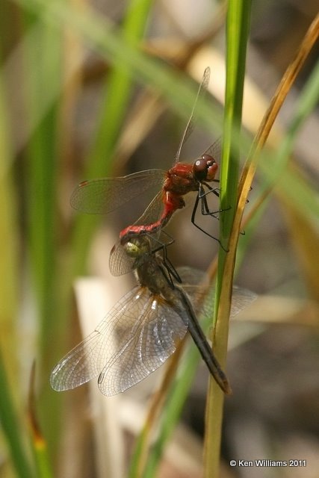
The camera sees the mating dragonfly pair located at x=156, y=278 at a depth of 16 centimeters.
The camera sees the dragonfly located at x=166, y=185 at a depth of 17 centimeters.
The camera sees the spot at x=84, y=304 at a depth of 20 centimeters.
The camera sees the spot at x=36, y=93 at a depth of 19 centimeters.
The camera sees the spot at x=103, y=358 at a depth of 16 centimeters.
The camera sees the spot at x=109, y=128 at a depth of 20 centimeters.
